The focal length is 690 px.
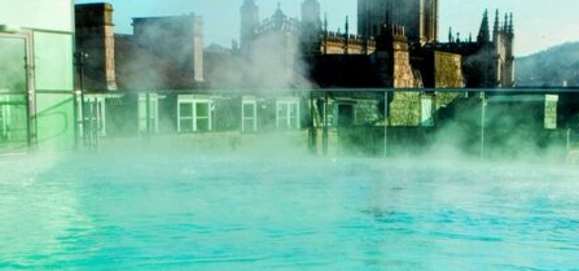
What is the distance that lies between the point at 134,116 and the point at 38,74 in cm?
691

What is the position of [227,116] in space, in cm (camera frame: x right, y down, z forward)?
(-207, -70, 2503)

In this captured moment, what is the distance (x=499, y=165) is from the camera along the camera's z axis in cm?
1172

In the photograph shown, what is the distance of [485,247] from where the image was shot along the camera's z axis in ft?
19.8

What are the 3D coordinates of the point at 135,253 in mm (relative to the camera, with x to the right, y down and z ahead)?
(-1265, 996, 6243)

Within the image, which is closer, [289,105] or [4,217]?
[4,217]

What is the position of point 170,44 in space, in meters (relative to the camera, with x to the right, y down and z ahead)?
(-4.72, -3.75, 29.45)

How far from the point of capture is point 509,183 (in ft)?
31.9

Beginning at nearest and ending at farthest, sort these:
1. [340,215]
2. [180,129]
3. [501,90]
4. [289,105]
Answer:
[340,215] → [501,90] → [180,129] → [289,105]

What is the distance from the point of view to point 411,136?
43.8 ft

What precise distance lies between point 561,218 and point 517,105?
17069 millimetres

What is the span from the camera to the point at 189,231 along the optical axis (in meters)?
7.09

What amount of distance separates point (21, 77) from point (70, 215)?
6.21 m

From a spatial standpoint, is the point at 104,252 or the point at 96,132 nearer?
the point at 104,252

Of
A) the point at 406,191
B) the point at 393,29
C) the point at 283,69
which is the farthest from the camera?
the point at 393,29

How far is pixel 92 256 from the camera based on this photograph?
619cm

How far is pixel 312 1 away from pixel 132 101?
52336mm

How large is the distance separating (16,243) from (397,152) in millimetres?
8081

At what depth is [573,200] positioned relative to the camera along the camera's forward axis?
8.15 m

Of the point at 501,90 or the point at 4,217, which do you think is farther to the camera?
the point at 501,90

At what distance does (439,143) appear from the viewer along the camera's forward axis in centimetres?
1310

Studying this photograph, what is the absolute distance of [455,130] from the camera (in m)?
13.1

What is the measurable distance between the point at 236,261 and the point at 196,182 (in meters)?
4.76
